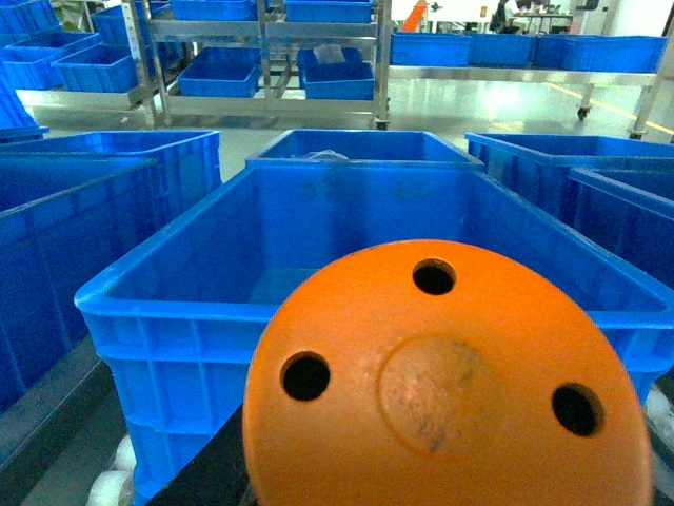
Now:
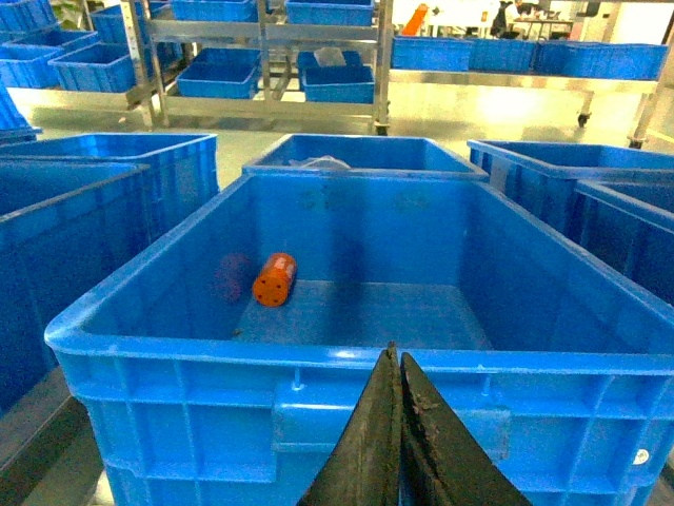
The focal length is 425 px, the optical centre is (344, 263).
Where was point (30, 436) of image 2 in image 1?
[53, 409]
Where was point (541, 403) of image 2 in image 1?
hidden
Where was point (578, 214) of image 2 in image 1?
[572, 200]
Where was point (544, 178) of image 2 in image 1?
[540, 167]
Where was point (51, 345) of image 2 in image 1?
[80, 308]
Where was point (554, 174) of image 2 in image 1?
[548, 163]
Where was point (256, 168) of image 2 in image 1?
[259, 160]
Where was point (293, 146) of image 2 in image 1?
[294, 140]
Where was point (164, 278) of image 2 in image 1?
[176, 258]
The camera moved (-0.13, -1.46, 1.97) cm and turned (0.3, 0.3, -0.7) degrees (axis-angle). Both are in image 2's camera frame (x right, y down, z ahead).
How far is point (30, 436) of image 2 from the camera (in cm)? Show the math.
Match in image 1: (53, 409)
Lens distortion: small
With the camera's turn undone = (53, 409) rotated by (-0.3, -0.3, 0.7) degrees = (47, 408)
Disparity in y = 408 - 436 = -28 px
Pixels from centre = 408 - 263 = 145 px
Depth = (focal length * move down - pixels from centre * move ahead) / disparity = (425 * (-1.46) - 145 * 1.97) / (-28) = (-620.5 - 285.65) / (-28) = -906.15 / (-28) = 32.4 cm
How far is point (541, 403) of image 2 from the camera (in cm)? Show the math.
Match in image 1: hidden, so can't triangulate
Depth by eye ~ 19.3 cm
